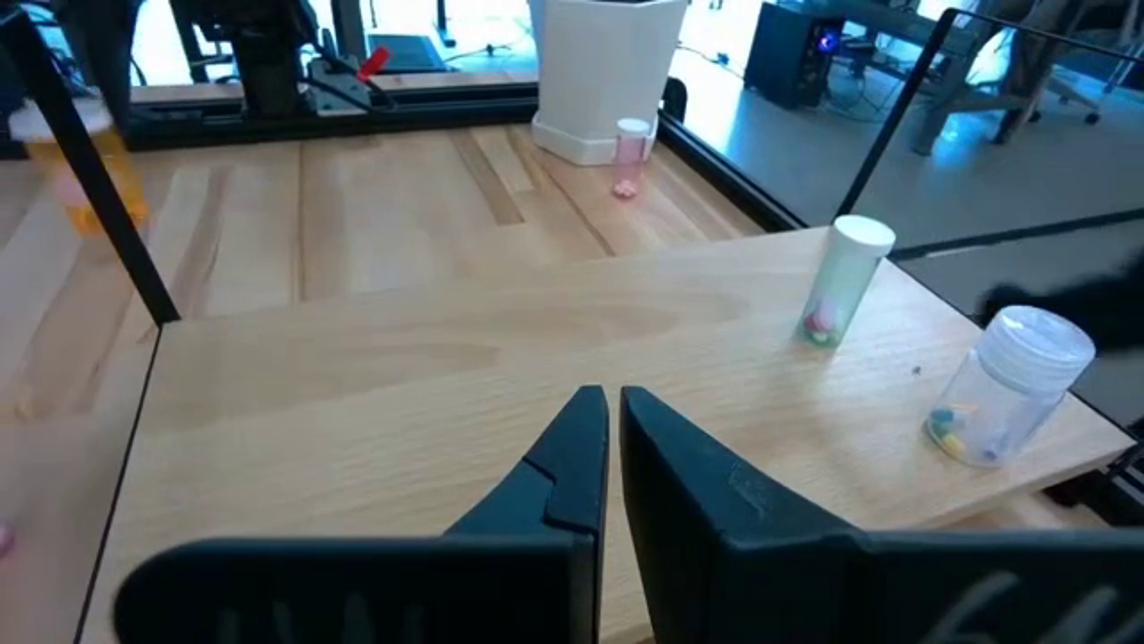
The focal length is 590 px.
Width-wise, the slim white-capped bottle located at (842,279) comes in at 24 mm.
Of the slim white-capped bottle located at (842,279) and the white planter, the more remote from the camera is the white planter.
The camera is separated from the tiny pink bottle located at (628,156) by 484 mm.
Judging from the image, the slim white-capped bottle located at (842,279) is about 64 mm long.
